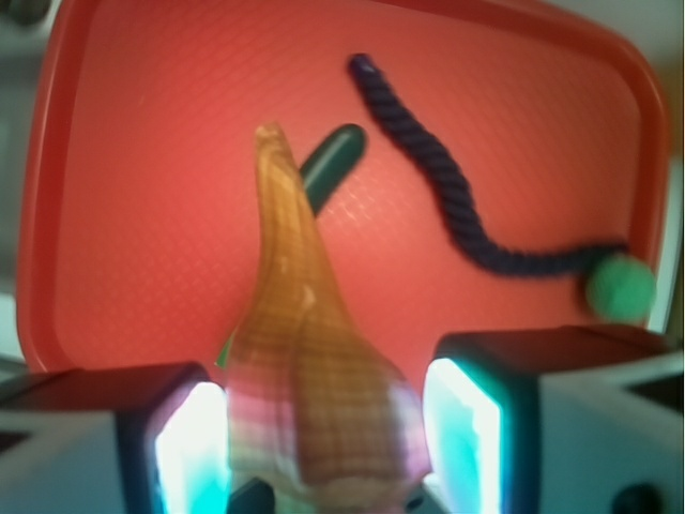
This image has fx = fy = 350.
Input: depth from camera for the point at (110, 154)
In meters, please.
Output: 0.207 m
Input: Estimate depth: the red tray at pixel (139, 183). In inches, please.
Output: 8.2 in
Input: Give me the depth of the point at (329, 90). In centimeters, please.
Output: 20.6 cm
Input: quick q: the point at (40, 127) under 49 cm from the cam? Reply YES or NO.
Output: YES
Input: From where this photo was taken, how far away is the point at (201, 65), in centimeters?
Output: 20.3 cm
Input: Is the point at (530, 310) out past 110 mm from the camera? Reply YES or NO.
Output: YES
